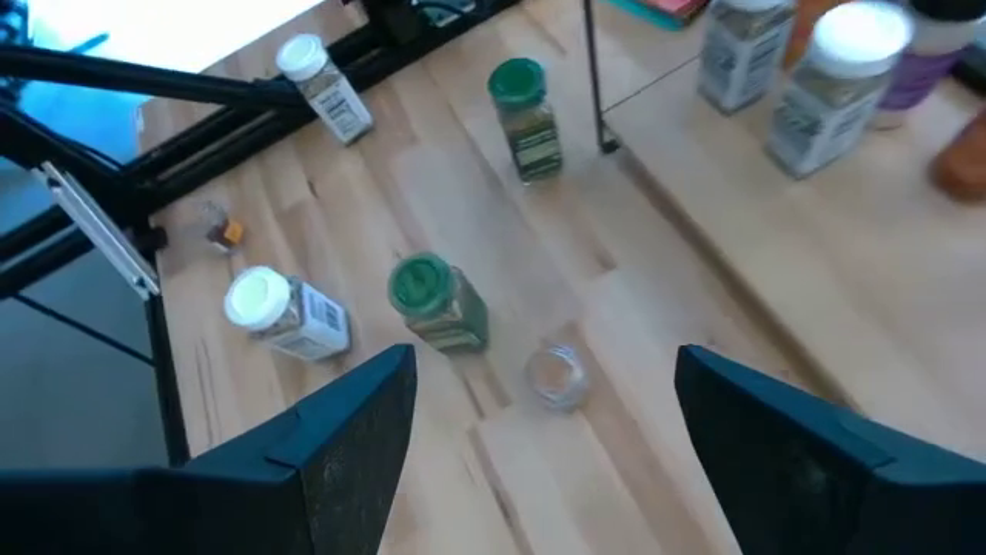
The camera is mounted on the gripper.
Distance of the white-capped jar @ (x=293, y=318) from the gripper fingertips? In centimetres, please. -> around 30.8 centimetres
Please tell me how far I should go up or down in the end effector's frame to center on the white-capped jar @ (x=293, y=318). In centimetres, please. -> down 10.0 centimetres
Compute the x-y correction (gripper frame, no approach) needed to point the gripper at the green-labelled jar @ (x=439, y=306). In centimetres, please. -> left 5.0 centimetres and down 7.2 centimetres
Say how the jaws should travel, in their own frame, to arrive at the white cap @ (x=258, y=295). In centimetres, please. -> left 18.5 centimetres, down 8.0 centimetres and forward 23.4 centimetres
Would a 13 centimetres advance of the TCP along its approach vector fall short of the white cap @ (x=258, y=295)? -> yep
